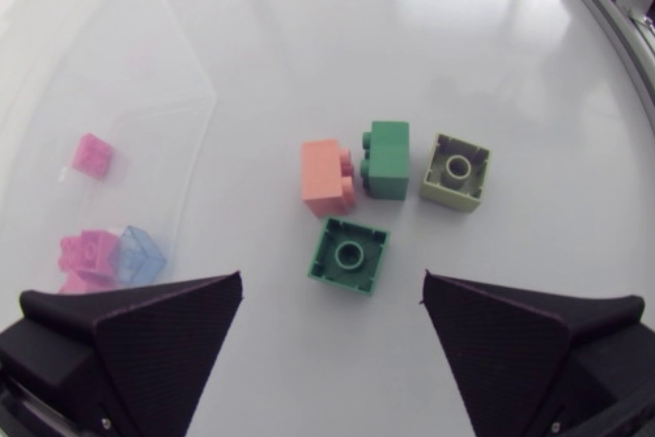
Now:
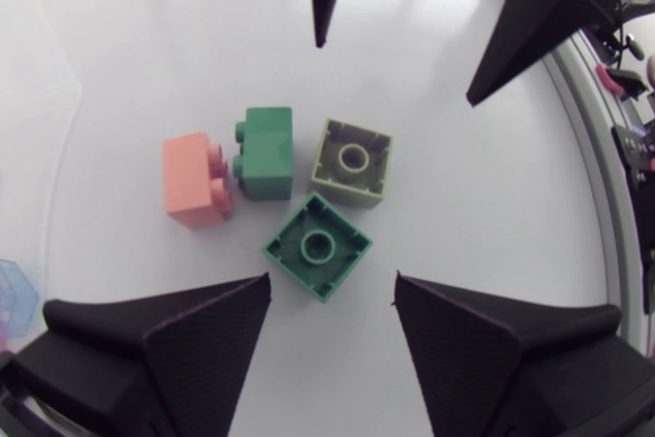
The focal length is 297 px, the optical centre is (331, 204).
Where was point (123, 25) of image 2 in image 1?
[249, 40]
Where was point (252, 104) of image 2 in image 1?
[376, 117]
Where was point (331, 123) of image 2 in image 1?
[440, 137]
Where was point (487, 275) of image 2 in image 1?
[567, 283]
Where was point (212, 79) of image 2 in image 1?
[338, 92]
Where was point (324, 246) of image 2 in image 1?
moved
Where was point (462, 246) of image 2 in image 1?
[548, 253]
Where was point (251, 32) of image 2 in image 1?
[369, 51]
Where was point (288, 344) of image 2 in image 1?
[387, 321]
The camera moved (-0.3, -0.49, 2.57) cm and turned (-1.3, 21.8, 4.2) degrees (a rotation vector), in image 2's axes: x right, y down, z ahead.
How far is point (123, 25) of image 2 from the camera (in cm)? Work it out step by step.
Match in image 1: (249, 40)
Lens distortion: too large to triangulate
Depth ≈ 15.1 cm
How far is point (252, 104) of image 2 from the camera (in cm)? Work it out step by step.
Match in image 1: (376, 117)
Lens distortion: too large to triangulate
Depth ≈ 14.8 cm
